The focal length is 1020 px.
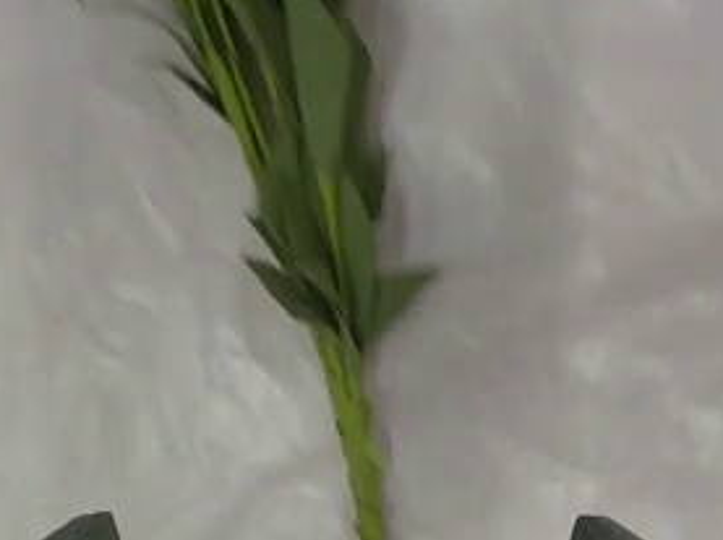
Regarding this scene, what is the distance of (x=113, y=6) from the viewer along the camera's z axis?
258 millimetres

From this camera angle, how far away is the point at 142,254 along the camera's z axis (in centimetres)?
25.6

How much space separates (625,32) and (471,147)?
4.5cm

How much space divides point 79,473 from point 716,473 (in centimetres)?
16.0

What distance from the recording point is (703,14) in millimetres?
249

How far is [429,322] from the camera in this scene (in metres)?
0.251

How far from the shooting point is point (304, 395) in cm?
25.3

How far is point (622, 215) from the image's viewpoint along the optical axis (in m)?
0.249

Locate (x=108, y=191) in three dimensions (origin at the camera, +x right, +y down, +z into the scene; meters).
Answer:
(-0.063, -0.019, 0.257)

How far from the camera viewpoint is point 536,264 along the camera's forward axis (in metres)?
0.250

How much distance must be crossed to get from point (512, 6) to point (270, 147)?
67mm

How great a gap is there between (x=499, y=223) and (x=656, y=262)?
3.9 centimetres

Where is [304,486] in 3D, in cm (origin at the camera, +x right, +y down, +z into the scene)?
(-1.4, 5.5, 25.2)

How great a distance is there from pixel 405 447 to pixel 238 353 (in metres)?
0.048

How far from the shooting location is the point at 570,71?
25.0cm

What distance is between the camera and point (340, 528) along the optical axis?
25.1cm

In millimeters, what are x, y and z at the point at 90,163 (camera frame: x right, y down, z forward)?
(-67, -26, 257)

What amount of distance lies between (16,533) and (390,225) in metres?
0.124
